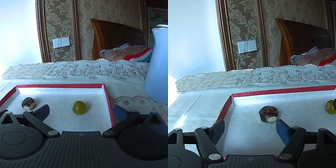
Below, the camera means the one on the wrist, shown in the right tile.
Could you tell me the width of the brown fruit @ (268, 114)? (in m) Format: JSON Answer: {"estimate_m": 0.040}
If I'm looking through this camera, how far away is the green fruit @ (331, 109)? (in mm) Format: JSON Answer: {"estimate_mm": 228}
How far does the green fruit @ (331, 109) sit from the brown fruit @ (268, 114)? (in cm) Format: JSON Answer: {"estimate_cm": 14.6}
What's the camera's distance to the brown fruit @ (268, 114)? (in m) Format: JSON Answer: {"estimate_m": 0.243}
